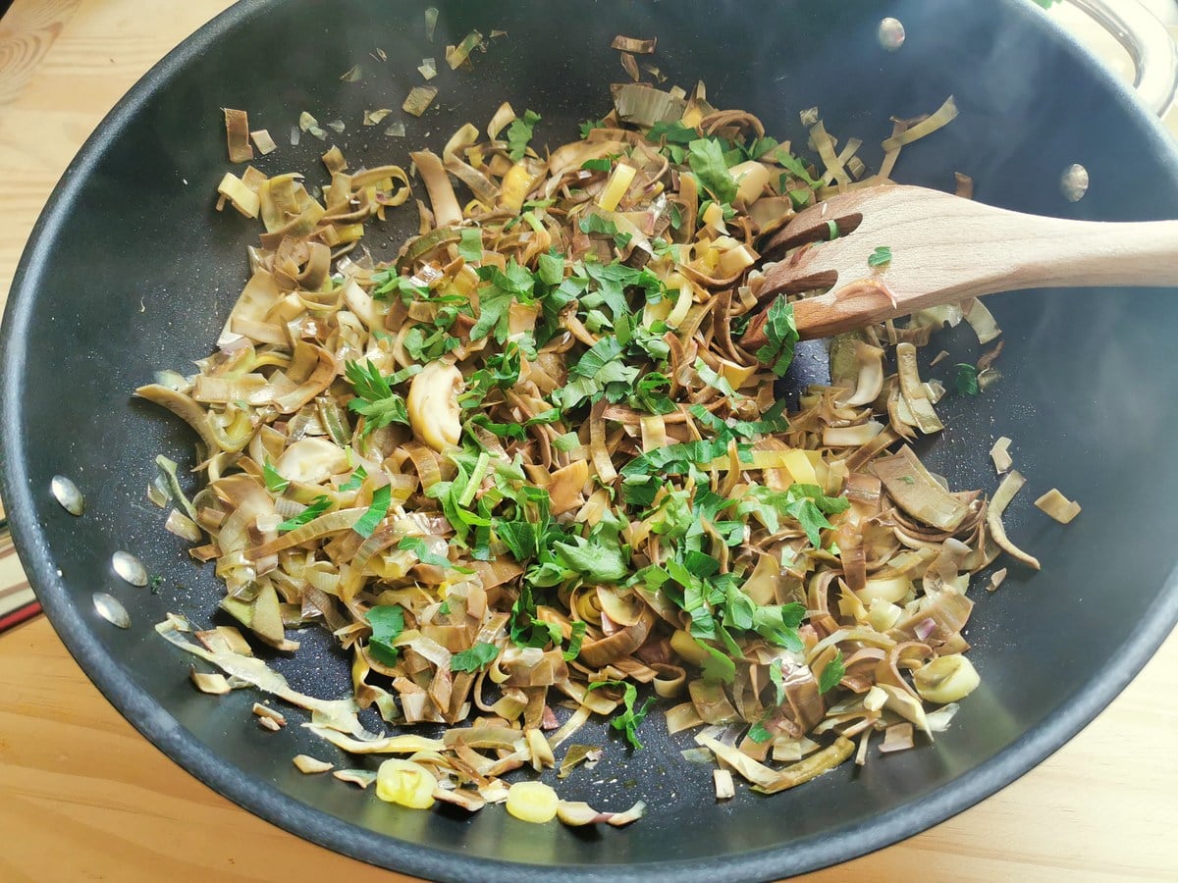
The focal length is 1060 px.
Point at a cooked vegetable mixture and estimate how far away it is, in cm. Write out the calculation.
Pixel: (576, 465)
Edge pixels: (166, 373), (1036, 564)
Size in the image = √((1036 − 166)² + (564 − 373)²) = 891 px
Actual size ≈ 22.7 cm
Depth = focal length × actual size / size in the image = 1060 × 22.7 / 891 = 27.0 cm
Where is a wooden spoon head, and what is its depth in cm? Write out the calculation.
Pixel: (852, 253)
Edge pixels: (741, 340), (967, 201)
Size in the image = √((967 − 741)² + (340 − 201)²) = 265 px
Actual size ≈ 6.8 cm
Depth = focal length × actual size / size in the image = 1060 × 6.8 / 265 = 27.2 cm
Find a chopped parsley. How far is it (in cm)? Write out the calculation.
Pixel: (778, 337)
Edge pixels: (776, 375), (782, 294)
Size in the image = √((782 − 776)² + (375 − 294)²) = 81 px
Actual size ≈ 2.1 cm
Depth = focal length × actual size / size in the image = 1060 × 2.1 / 81 = 27.5 cm
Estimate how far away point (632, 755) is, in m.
0.250
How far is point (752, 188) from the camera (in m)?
0.306
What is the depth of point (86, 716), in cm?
25.0
